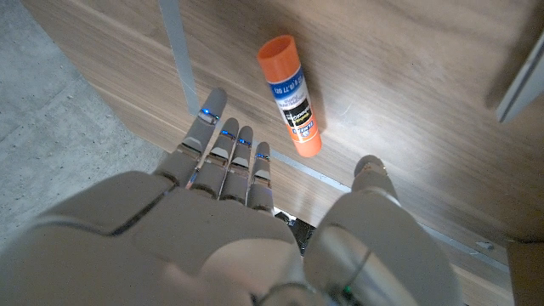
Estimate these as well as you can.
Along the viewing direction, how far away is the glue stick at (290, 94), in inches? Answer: 5.4 in.
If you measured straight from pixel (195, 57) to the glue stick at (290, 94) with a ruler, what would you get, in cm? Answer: 10.7 cm.
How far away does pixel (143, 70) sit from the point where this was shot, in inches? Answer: 9.2 in.
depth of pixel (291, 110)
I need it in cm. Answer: 14.7 cm.
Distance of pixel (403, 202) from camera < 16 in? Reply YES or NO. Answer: YES.
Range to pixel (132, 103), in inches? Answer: 13.0 in.
